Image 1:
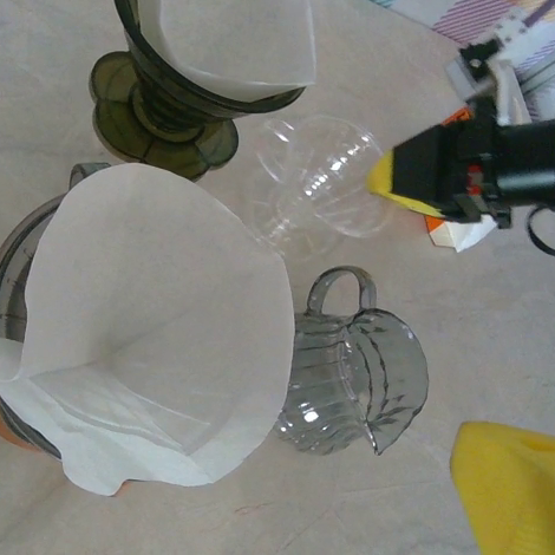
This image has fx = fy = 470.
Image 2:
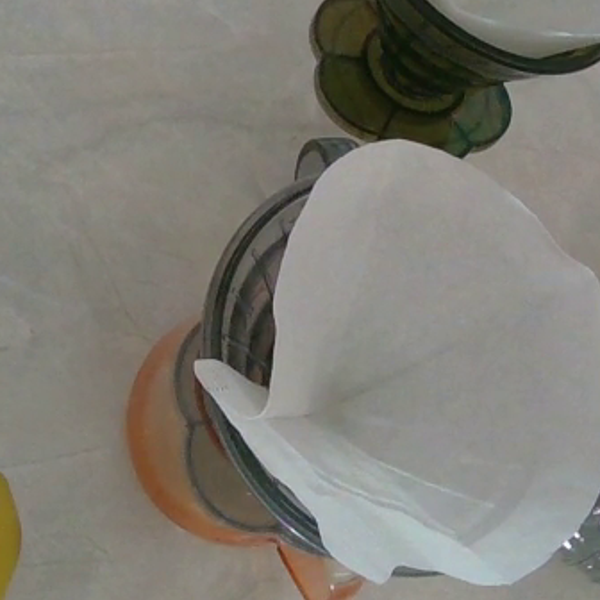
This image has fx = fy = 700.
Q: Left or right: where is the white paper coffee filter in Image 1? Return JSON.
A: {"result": "left"}
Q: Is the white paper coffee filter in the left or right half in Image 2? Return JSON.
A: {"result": "right"}
